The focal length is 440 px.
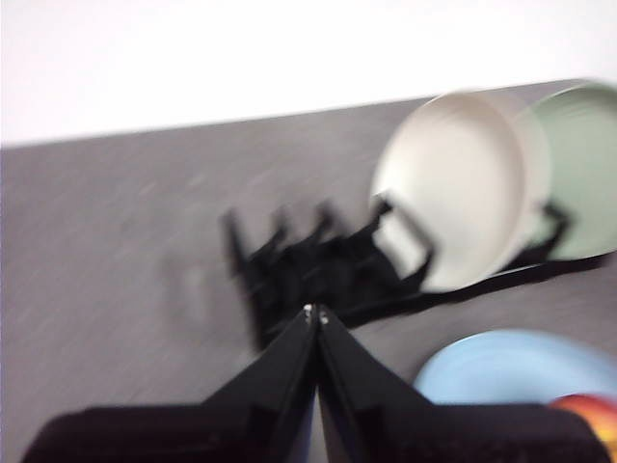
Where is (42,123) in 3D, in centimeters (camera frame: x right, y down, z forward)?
(-43.4, -17.2, 70.0)

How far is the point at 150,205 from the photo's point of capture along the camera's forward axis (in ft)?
1.898

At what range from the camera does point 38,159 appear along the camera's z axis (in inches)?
26.48

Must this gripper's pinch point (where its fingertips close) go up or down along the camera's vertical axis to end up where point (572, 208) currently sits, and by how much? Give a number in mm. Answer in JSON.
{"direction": "up", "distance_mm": 51}

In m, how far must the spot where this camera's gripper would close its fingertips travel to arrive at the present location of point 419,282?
0.296

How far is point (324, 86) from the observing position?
81.6cm

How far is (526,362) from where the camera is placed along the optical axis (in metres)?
0.375

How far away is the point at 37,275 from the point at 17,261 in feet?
0.127

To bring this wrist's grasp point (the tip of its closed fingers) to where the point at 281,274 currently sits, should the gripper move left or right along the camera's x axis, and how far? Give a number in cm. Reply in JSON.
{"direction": "left", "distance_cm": 3.4}

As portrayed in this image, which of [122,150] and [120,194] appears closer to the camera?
[120,194]

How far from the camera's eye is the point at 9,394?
361 mm

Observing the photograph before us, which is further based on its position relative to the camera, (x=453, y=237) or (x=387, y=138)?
(x=387, y=138)

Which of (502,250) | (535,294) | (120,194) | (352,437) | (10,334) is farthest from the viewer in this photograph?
(120,194)

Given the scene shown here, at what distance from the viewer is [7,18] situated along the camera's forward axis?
606 mm

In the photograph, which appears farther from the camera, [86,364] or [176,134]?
[176,134]

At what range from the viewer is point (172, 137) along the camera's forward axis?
0.736 metres

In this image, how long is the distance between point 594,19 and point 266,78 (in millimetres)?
692

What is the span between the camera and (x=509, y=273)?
1.498 feet

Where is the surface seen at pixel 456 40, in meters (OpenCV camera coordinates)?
(0.267, -0.365, 0.835)

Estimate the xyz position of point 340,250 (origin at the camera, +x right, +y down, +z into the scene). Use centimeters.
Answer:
(2.8, 2.0, 49.0)

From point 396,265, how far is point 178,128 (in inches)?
19.50

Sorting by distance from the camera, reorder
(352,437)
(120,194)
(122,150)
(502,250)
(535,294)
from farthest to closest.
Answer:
(122,150) → (120,194) → (535,294) → (502,250) → (352,437)

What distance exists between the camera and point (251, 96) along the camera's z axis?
78.5 centimetres

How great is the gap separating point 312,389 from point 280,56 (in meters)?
0.731

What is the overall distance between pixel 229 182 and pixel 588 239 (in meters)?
0.445

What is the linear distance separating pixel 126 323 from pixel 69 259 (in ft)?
0.429

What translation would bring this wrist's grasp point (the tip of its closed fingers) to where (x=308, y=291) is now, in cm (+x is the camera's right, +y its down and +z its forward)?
(-0.7, 3.1, 29.3)
